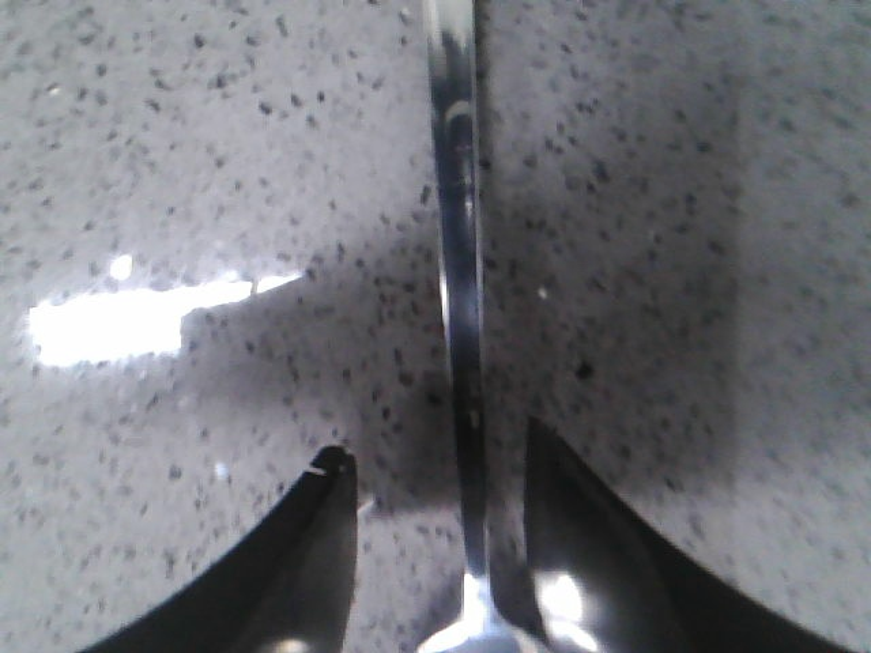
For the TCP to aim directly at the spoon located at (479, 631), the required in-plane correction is 0.3 in to the right and 1.7 in down.
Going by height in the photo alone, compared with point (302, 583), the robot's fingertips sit higher.
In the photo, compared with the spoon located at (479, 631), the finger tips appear higher.
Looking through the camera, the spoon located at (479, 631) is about 5.6 in away.
